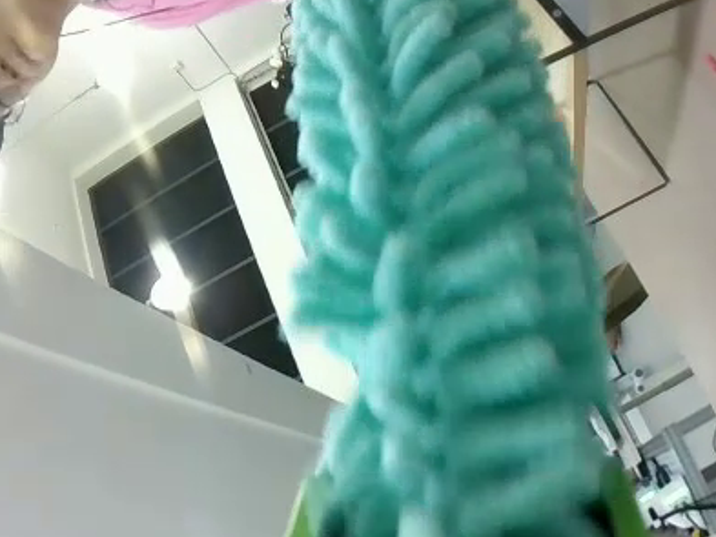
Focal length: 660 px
Of pixel (254,126) and pixel (339,228), which has the smaller depth?

Pixel (339,228).

Quick one: how much further out is pixel (695,334) than pixel (505,519)?

0.997 metres.

Which of the teal fluffy duster at (443,279) and pixel (146,483) is the camera farther from?

Pixel (146,483).

Does pixel (416,326) sit beyond the 0.047 metres mark from the camera? Return a boolean.

True

Could you estimate how far pixel (410,277) is from the camera?

0.112 metres.

